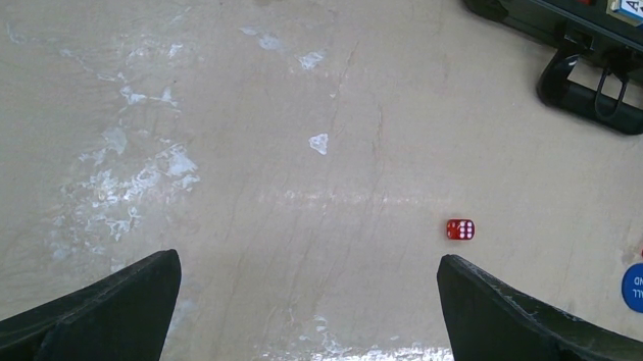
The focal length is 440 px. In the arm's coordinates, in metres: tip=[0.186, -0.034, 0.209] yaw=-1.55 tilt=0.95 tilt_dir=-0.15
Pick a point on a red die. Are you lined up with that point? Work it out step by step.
Red die: at (460, 226)
Where the gripper would land if it went straight down: (256, 241)
Error right in the image ≈ 0.171 m
Error up in the image ≈ 0.014 m
Image right, in the arm's axes = (cos(yaw), sin(yaw)) = (cos(-1.55), sin(-1.55)) = (0.021, -1.000)
Image up, in the arm's axes = (-sin(yaw), cos(yaw)) = (1.000, 0.021)
Move = error right · image right + error up · image up = 0.171 · (0.021, -1.000) + 0.014 · (1.000, 0.021) = (0.018, -0.171) m
New position = tip + move = (0.186, -0.034) + (0.018, -0.171) = (0.204, -0.205) m
Length of the move = √(0.018² + (-0.171)²) = 0.172 m
Lined up (within 0.02 m)? 0.172 ≥ 0.02, so no
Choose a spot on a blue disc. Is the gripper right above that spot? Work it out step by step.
Blue disc: at (641, 281)
Where the gripper would land if it went straight down: (256, 241)
Error right in the image ≈ 0.378 m
Error up in the image ≈ -0.038 m
Image right, in the arm's axes = (cos(yaw), sin(yaw)) = (cos(-1.55), sin(-1.55)) = (0.021, -1.000)
Image up, in the arm's axes = (-sin(yaw), cos(yaw)) = (1.000, 0.021)
Move = error right · image right + error up · image up = 0.378 · (0.021, -1.000) + (-0.038) · (1.000, 0.021) = (-0.030, -0.379) m
New position = tip + move = (0.186, -0.034) + (-0.030, -0.379) = (0.156, -0.413) m
Length of the move = √((-0.030)² + (-0.379)²) = 0.380 m
Lined up (within 0.02 m)? 0.380 ≥ 0.02, so no
